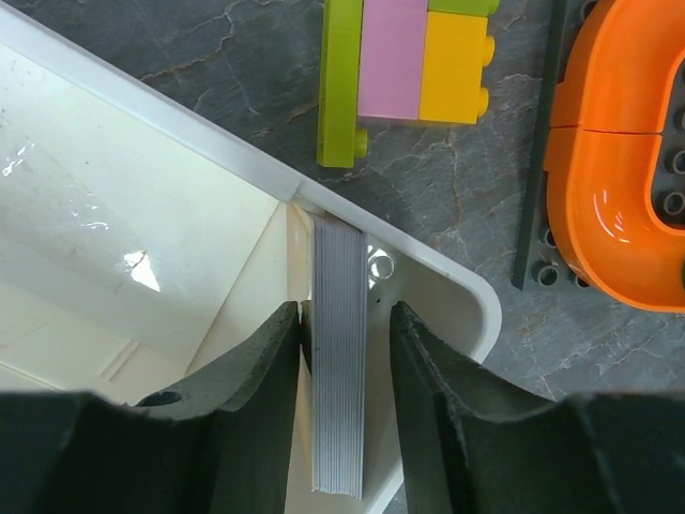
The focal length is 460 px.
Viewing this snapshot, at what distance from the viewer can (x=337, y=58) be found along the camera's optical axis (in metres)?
0.14

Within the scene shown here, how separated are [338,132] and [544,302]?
119 mm

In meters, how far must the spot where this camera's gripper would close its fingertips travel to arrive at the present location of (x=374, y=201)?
0.05

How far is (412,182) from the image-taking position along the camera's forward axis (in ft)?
0.59

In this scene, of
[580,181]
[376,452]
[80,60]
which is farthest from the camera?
[580,181]

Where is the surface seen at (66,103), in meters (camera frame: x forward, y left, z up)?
(0.156, 0.093, 0.052)

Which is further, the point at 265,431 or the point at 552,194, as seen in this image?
the point at 552,194

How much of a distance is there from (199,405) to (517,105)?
16.2cm

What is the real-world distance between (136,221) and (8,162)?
1.79 inches

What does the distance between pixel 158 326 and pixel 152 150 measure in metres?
0.07

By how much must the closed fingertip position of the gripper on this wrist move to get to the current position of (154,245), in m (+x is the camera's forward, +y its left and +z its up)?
(0.021, 0.069, 0.021)

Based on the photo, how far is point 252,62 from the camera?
16.5 cm

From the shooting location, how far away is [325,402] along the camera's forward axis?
13.4 cm

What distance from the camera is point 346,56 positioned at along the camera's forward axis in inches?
5.45

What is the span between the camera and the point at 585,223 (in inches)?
6.53

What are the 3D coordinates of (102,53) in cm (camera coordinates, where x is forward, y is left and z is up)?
(16.0, 8.3, 7.0)

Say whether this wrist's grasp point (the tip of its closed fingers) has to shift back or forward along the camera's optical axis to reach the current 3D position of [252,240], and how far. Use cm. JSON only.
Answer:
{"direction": "forward", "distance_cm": 2.5}

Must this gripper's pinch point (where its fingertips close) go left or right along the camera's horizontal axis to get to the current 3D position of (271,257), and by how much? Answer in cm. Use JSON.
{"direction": "left", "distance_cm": 2.8}

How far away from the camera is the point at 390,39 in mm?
138

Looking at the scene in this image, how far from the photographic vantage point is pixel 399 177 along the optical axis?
0.588 feet

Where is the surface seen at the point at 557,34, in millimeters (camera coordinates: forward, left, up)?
(169, -80, 82)

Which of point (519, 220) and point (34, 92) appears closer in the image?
point (34, 92)

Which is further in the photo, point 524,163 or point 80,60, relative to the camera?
point 524,163

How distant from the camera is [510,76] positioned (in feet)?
0.58

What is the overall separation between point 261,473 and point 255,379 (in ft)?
0.05

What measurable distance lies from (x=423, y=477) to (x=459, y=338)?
0.216ft

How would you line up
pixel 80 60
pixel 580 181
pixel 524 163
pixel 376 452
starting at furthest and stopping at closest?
pixel 524 163, pixel 580 181, pixel 376 452, pixel 80 60
